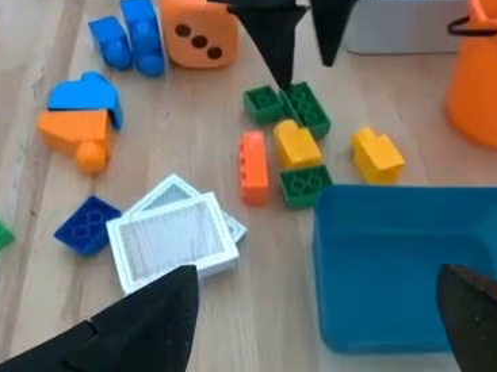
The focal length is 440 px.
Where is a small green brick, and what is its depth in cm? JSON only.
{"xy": [304, 181], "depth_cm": 41.2}
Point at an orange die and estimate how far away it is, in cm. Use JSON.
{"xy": [198, 23], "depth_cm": 45.0}
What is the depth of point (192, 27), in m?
0.452
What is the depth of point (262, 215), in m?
0.407
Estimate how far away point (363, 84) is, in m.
0.513
